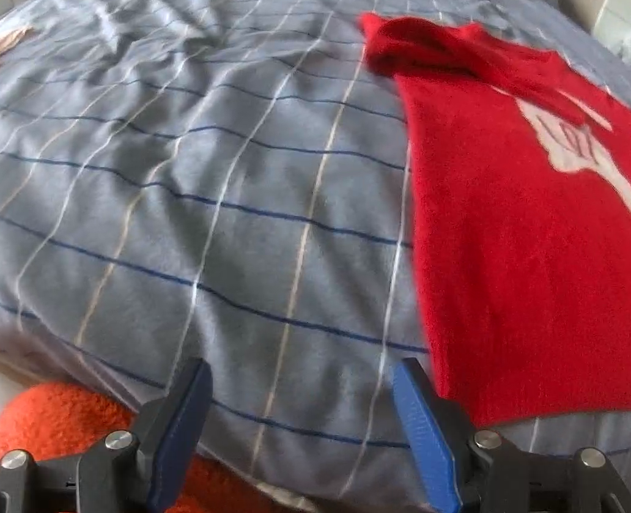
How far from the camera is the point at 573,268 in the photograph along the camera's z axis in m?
0.180

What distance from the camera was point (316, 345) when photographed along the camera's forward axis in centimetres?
15.6

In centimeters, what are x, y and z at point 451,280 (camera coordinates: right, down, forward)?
(6.4, 1.1, 17.0)

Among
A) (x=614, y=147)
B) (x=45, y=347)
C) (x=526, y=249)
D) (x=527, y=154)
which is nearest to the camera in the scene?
(x=45, y=347)

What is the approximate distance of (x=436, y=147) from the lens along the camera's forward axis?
21.7 centimetres

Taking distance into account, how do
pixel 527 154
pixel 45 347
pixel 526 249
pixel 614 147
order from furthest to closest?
pixel 614 147, pixel 527 154, pixel 526 249, pixel 45 347

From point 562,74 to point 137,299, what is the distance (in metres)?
0.527

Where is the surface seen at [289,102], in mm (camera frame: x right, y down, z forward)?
(-17, -105, 241)

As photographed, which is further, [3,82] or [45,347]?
[3,82]

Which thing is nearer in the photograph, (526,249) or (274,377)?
(274,377)

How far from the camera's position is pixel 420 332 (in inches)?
6.34

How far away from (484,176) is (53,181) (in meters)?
0.263

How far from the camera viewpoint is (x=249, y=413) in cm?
14.3

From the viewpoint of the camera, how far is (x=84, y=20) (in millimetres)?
365

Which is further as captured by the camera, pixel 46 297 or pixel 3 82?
pixel 3 82

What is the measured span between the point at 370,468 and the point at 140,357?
110 mm

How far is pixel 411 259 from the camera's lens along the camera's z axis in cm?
17.8

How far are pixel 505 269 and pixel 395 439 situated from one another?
0.100 meters

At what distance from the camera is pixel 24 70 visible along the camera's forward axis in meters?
0.271

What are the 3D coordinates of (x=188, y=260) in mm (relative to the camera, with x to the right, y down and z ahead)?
(-59, 2, 168)

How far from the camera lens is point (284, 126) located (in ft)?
0.742

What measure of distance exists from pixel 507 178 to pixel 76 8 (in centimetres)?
61.9

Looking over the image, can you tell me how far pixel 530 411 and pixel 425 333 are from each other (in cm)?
6.7
